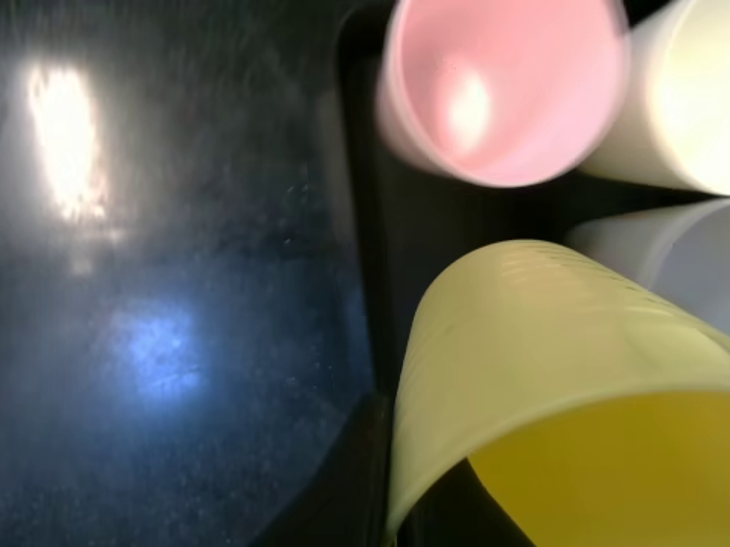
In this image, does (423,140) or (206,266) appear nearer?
(423,140)

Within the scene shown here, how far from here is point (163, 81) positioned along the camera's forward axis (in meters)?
0.22

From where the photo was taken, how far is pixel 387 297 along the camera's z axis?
0.24 metres

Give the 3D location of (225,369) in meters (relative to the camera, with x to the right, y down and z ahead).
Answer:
(-0.065, 0.046, 0.233)

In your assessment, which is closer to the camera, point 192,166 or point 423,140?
point 423,140

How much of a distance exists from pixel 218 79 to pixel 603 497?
0.698ft

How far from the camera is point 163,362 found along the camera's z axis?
227 mm

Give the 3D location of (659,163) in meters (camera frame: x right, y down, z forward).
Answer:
(0.107, -0.040, 0.176)

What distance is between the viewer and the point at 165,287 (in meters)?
0.22

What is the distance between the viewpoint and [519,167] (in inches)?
6.97

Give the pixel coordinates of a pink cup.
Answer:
(504, 84)

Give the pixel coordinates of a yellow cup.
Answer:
[593,411]

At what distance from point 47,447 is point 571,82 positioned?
264mm

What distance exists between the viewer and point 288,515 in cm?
6.5

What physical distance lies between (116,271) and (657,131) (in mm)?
223

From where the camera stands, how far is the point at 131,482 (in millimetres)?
229

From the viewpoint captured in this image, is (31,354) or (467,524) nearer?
(467,524)

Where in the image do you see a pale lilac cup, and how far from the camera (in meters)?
(717, 260), 0.198 meters

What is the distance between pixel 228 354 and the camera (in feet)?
0.76

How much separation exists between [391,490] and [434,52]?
0.19 m
